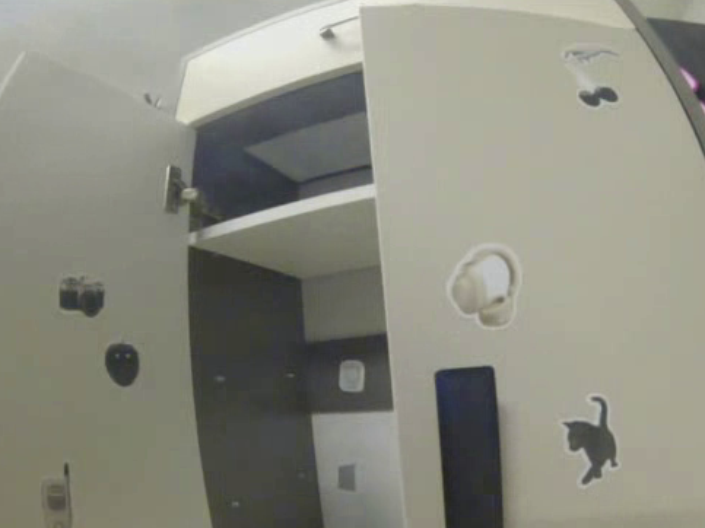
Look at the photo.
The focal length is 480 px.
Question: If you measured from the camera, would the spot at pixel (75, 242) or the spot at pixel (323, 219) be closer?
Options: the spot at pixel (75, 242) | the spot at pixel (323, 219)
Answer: the spot at pixel (75, 242)

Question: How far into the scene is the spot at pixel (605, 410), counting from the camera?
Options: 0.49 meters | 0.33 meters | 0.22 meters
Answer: 0.22 meters

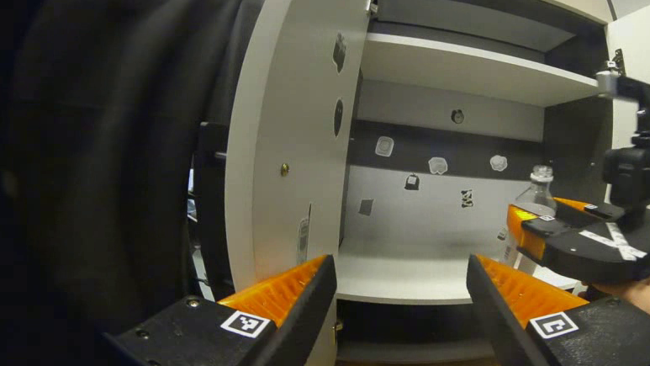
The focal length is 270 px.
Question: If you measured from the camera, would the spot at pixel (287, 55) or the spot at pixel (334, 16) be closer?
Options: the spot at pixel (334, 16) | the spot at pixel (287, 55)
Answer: the spot at pixel (287, 55)

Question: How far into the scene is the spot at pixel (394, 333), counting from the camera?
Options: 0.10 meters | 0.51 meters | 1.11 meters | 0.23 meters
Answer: 0.51 meters

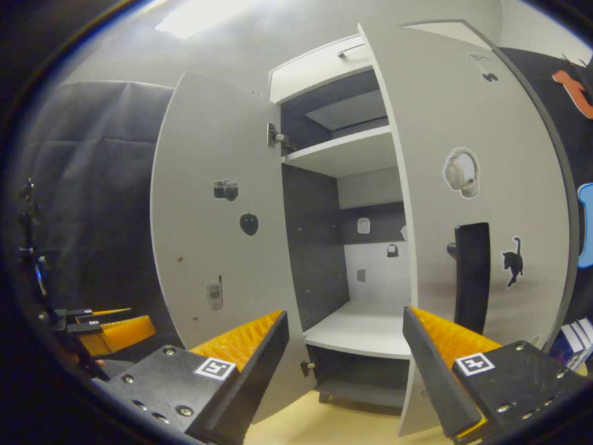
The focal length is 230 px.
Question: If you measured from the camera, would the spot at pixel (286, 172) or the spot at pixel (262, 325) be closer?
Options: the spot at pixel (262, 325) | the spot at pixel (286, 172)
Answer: the spot at pixel (262, 325)

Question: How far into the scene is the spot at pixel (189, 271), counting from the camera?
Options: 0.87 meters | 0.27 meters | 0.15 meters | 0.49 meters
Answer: 0.27 meters

